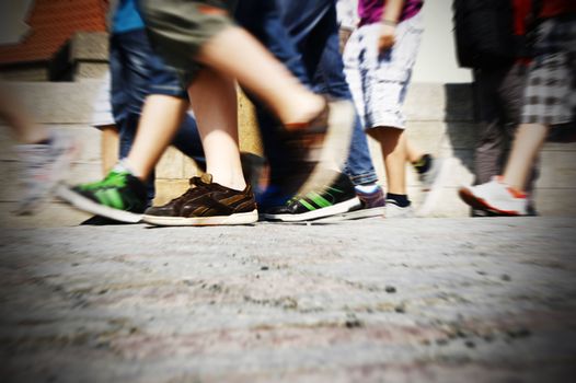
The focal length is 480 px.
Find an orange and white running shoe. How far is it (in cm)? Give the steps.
Pixel: (495, 198)
Endpoints: (459, 190), (527, 205)
Apparent size = √((527 - 459)² + (205 - 190)²) = 70 px
Real size ≈ 22.8 cm
Distance from the camera = focal length × real size / apparent size = 480 × 22.8 / 70 = 156.3 cm
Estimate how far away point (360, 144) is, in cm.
156.0
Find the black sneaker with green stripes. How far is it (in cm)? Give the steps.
Pixel: (318, 202)
Endpoints: (265, 219), (355, 192)
Apparent size = √((355 - 265)² + (219 - 192)²) = 94 px
Real size ≈ 26.2 cm
Distance from the camera = focal length × real size / apparent size = 480 × 26.2 / 94 = 133.8 cm
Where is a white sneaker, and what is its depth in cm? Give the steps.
Pixel: (44, 170)
Endpoints: (20, 213), (64, 135)
Apparent size = √((64 - 20)² + (213 - 135)²) = 90 px
Real size ≈ 30.5 cm
Distance from the camera = focal length × real size / apparent size = 480 × 30.5 / 90 = 162.7 cm
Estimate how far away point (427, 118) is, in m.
2.196
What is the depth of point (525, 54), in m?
1.632
